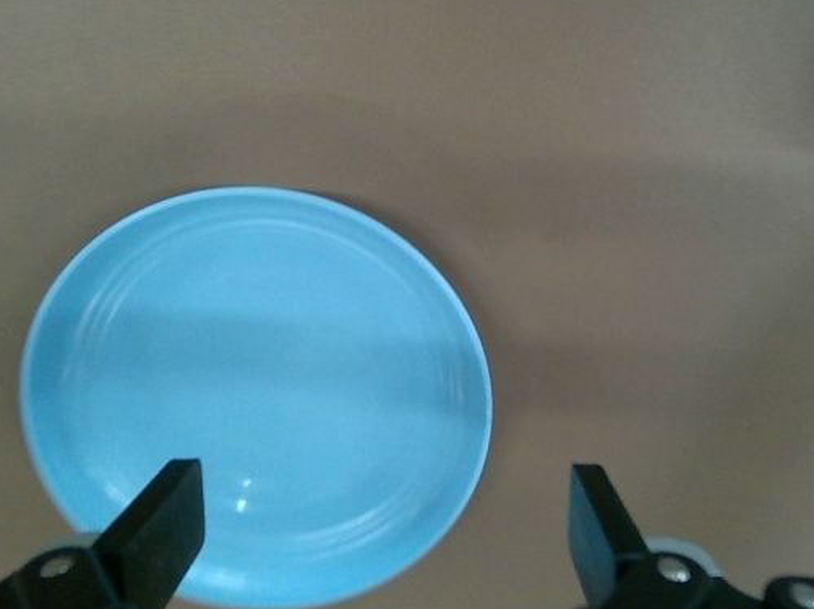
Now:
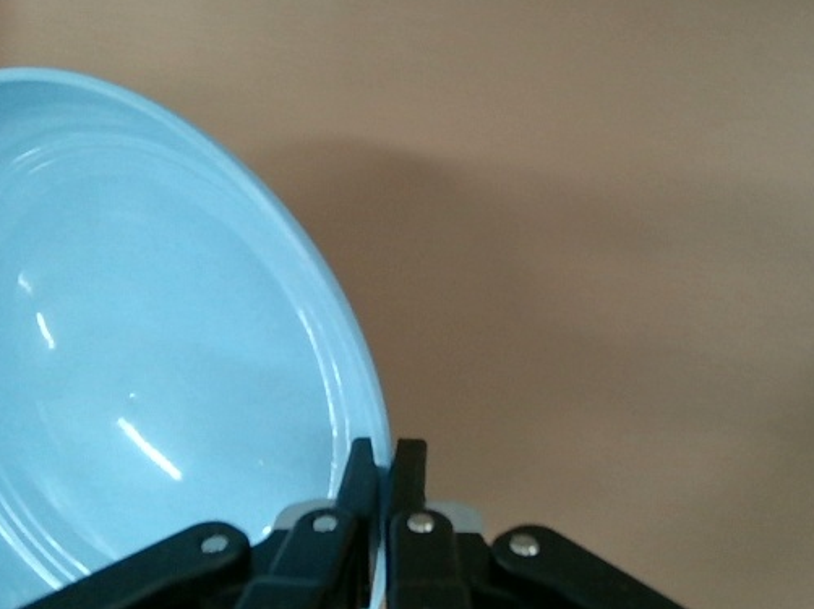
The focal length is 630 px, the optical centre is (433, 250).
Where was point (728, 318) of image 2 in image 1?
[647, 279]
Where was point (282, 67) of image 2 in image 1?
[95, 31]
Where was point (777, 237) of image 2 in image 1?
[689, 183]
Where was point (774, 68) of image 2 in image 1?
out of view
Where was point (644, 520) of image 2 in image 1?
hidden
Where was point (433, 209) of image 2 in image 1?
[299, 188]
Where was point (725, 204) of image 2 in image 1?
[630, 152]
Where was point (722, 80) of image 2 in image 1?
[611, 9]
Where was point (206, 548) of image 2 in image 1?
on the gripper
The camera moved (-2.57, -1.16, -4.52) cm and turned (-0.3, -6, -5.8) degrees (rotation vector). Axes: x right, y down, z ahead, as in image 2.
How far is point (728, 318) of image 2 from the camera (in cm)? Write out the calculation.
Match in image 1: (647, 279)
Lens distortion: small
Corrected for the turn = (647, 279) rotated by (0.3, 6, 5.8) degrees = (719, 303)
Shift in y = 303 - 318 = -15 px
Pixels from centre = 303 - 250 = 53 px
Depth = (focal length * move down - pixels from centre * move ahead) / shift = (630 * (-1.16) - 53 * (-4.52)) / (-15) = (-730.8 - (-239.56)) / (-15) = -491.24 / (-15) = 32.7 cm
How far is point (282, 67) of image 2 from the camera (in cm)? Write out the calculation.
Match in image 1: (95, 31)
Lens distortion: small
Corrected for the turn = (95, 31) rotated by (0.3, 6, 5.8) degrees = (198, 9)
Shift in x = 198 - 282 = -84 px
Pixels from centre = 198 - 433 = -235 px
Depth = (focal length * move right - pixels from centre * move ahead) / shift = (630 * (-2.57) - (-235) * (-4.52)) / (-84) = (-1619.1 - 1062.2) / (-84) = -2681.3 / (-84) = 31.9 cm
